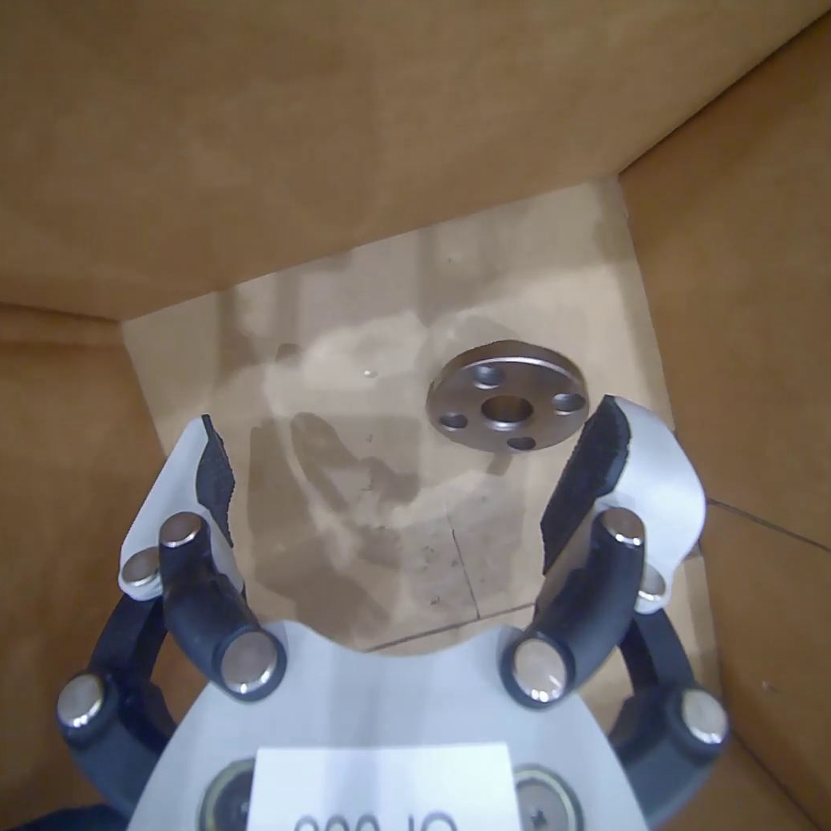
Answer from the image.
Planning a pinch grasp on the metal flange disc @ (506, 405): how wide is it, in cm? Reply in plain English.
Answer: The metal flange disc @ (506, 405) measures 5.6 centimetres across.
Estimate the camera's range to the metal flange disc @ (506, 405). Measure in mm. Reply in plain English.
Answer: The camera sees the metal flange disc @ (506, 405) at a depth of 148 millimetres.
